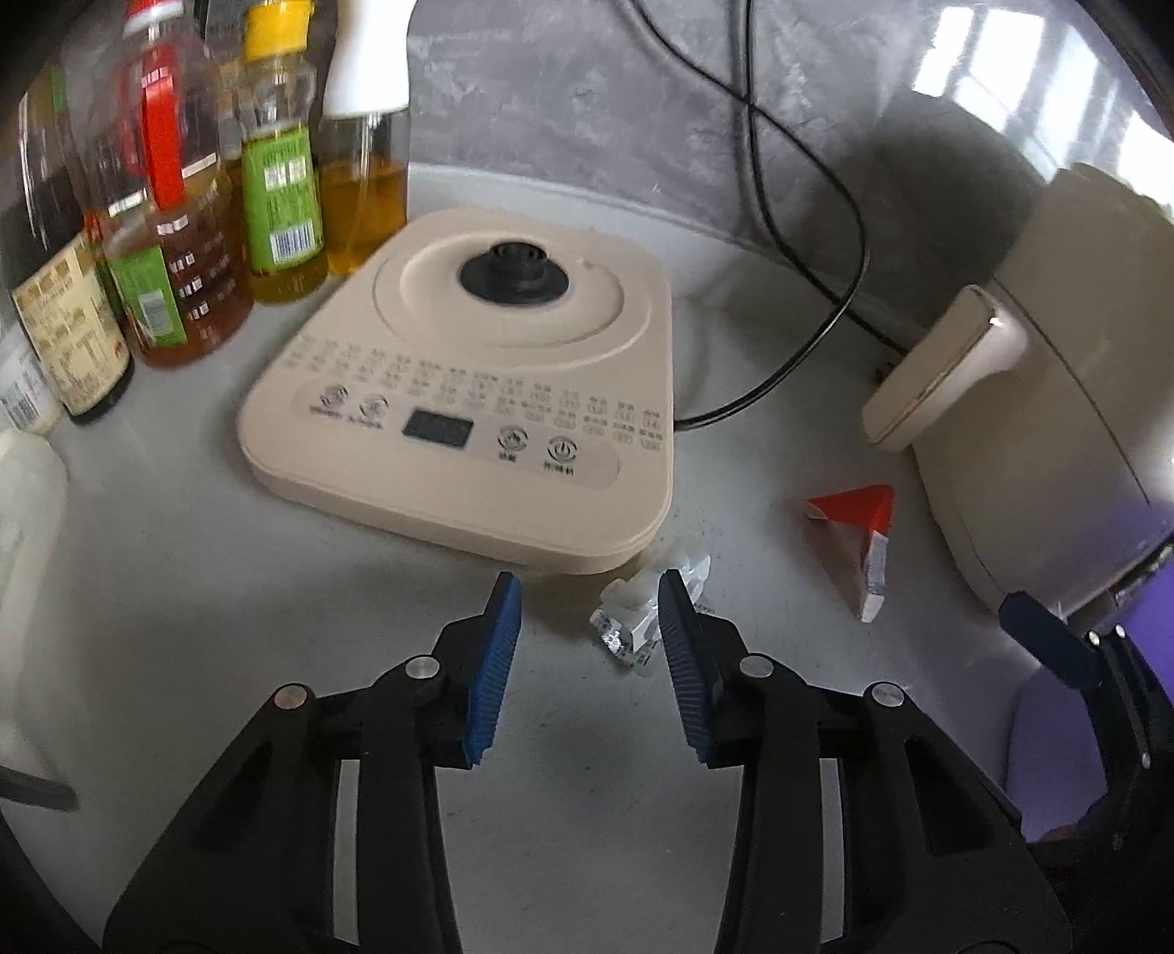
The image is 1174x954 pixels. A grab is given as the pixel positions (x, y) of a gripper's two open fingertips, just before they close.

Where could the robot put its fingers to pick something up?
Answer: [[469, 250], [555, 285]]

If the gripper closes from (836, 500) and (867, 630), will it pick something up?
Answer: No

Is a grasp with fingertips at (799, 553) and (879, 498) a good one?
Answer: Yes

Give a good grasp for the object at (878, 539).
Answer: [[787, 524], [893, 541]]

